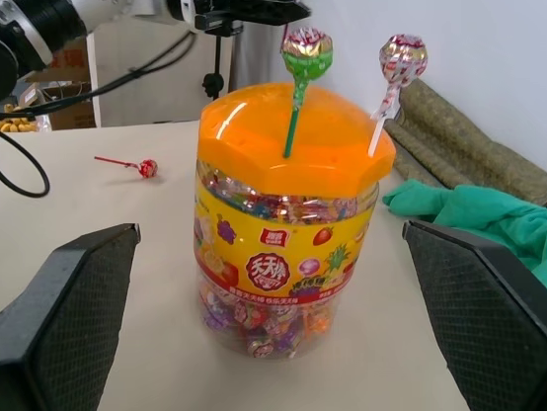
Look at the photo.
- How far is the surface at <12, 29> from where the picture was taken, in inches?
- Roughly 11.5 in.
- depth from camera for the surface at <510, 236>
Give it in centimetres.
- 42.8 cm.
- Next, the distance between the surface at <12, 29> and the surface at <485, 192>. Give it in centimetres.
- 48.7 cm or so.
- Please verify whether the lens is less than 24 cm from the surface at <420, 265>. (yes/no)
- Yes
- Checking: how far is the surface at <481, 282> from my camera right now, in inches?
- Maybe 2.8 in.
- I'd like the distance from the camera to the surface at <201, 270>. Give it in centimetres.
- 30.8 cm.
